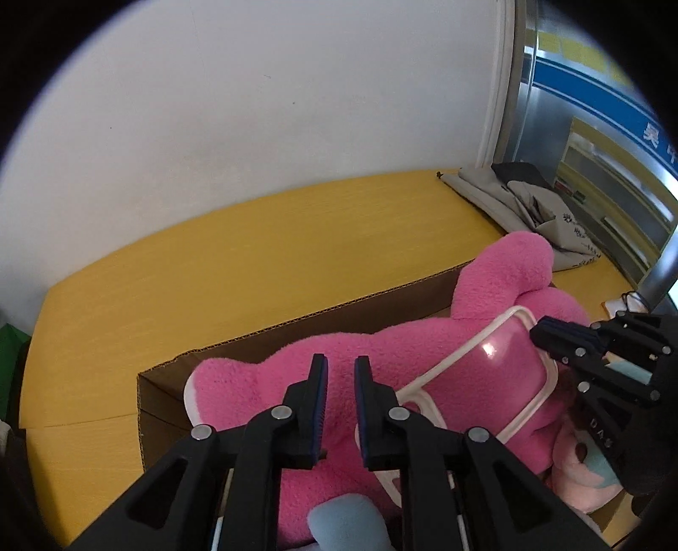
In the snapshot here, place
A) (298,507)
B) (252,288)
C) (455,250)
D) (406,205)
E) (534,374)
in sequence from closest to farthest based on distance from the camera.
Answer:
(298,507) → (534,374) → (252,288) → (455,250) → (406,205)

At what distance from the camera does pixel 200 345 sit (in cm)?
27.4

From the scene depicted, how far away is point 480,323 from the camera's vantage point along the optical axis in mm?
165

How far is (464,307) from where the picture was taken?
0.577ft

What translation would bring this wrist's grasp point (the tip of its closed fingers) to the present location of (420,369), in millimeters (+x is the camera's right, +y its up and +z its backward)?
(49, -12, -17)

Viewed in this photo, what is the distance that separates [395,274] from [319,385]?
27.6 cm

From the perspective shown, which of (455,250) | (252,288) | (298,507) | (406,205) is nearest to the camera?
(298,507)

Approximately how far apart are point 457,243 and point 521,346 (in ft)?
0.941

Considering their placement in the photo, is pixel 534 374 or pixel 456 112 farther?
pixel 456 112

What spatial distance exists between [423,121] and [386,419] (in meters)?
0.652

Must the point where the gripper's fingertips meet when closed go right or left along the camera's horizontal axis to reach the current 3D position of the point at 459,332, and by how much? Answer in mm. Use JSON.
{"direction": "right", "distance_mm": 80}

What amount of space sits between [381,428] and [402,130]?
2.041 feet

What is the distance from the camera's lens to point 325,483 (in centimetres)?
12.5

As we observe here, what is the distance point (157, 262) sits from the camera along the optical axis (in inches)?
14.73

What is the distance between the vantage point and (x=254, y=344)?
0.199 metres

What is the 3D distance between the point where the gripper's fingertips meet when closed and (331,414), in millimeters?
32

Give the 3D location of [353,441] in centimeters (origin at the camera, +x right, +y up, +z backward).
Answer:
(0.8, -8.7, -13.5)

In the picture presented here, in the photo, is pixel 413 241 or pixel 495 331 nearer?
pixel 495 331

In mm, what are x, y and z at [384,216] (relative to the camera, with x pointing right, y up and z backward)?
(79, 137, -445)

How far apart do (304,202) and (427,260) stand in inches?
10.13

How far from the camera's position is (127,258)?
15.21 inches

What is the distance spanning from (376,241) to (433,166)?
39.6cm

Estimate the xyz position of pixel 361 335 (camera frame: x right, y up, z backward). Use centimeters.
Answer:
(1.3, -2.7, -16.1)

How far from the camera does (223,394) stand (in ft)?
0.437

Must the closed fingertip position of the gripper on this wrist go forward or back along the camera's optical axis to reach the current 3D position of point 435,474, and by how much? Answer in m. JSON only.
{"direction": "back", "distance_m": 0.079}

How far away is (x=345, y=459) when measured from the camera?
133 millimetres
